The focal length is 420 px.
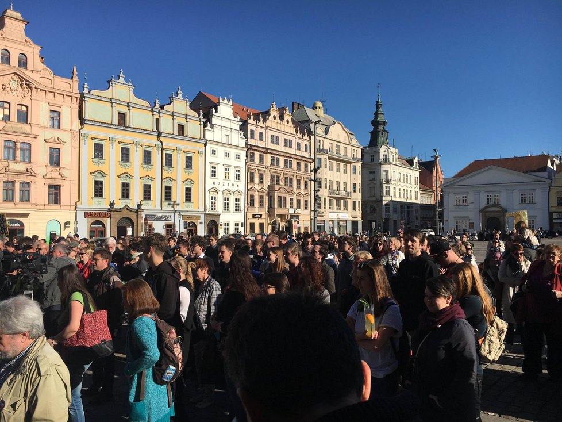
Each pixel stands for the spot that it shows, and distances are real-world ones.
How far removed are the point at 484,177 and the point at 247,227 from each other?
4344 cm

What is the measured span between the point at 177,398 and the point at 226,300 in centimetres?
119

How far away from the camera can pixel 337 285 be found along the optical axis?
762 centimetres

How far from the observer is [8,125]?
1262 inches

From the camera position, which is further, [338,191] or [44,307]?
[338,191]

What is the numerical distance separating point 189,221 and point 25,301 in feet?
132

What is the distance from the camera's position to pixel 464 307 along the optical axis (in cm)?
429

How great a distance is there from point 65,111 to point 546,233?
61.5 meters

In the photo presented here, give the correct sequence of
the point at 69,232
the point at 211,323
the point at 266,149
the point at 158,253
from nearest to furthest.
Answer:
the point at 211,323 → the point at 158,253 → the point at 69,232 → the point at 266,149

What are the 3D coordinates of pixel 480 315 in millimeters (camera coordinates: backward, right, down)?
(-4328, 2057, 1075)

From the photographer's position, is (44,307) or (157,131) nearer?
(44,307)

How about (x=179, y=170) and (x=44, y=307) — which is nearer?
(x=44, y=307)

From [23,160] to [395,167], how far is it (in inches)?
2245

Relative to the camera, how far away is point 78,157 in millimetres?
35719

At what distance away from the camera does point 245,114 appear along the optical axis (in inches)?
2124

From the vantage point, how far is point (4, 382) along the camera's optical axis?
302 cm

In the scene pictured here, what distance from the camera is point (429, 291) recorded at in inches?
151

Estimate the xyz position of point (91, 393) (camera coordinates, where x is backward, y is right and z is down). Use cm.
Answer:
(-583, -264, 253)

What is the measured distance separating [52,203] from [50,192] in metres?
0.96

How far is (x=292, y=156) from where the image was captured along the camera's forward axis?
177 ft

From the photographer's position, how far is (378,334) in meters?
3.81

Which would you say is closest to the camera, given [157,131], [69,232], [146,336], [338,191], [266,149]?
[146,336]

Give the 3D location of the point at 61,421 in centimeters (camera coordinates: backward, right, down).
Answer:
(-305, -159, 152)
